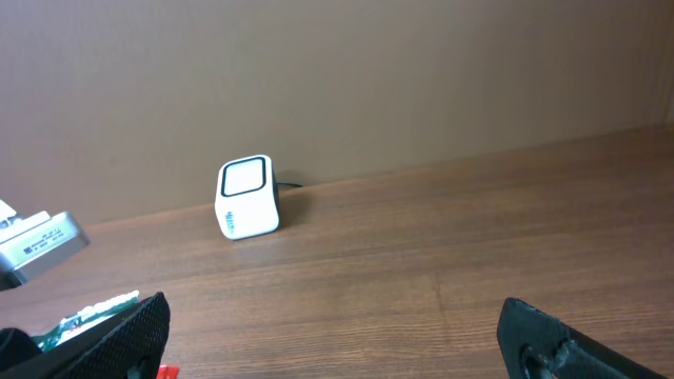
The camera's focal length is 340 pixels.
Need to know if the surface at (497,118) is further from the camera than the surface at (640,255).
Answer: yep
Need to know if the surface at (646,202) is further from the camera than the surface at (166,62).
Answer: nope
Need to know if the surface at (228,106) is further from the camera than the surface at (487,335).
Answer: yep
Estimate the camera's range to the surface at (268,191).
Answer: 50.7 centimetres
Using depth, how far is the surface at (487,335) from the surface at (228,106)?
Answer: 50.9 centimetres
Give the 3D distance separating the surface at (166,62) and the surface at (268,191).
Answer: 28.1 centimetres
